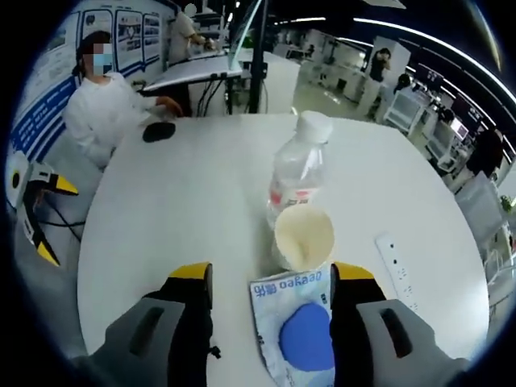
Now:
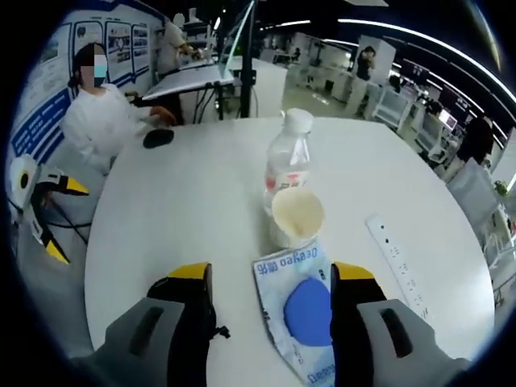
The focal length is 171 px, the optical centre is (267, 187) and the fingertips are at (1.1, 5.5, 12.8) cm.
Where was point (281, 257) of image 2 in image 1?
[282, 280]
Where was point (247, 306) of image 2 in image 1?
[241, 328]
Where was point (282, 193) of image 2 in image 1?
[289, 211]
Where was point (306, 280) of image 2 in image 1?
[307, 304]
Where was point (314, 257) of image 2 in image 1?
[318, 281]
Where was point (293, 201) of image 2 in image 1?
[300, 221]
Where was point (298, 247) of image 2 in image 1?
[301, 270]
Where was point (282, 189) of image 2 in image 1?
[289, 205]
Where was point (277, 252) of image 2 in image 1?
[278, 274]
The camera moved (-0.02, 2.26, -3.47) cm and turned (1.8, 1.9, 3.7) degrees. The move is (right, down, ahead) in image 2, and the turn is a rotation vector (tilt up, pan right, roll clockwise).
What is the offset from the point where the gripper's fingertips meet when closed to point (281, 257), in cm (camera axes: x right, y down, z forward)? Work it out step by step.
Match in image 1: (282, 280)
Lens distortion: too large to triangulate
Depth ≈ 22.4 cm
Right of the camera ≈ 2.0 cm
Down from the camera ≈ 9.7 cm
From the fingertips = (right, down, depth) - fingertips = (2.0, 9.7, 22.4) - (1.1, 5.5, 12.8) = (0.9, 4.2, 9.6) cm
If I closed now, would that point be between the fingertips? no
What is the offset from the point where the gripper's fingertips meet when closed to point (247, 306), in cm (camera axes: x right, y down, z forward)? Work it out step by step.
Match in image 1: (241, 328)
Lens distortion: too large to triangulate
Depth ≈ 18.6 cm
Right of the camera ≈ -2.7 cm
Down from the camera ≈ 15.9 cm
From the fingertips = (right, down, depth) - fingertips = (-2.7, 15.9, 18.6) - (1.1, 5.5, 12.8) = (-3.8, 10.4, 5.8) cm
If I closed now, would that point be between the fingertips? no
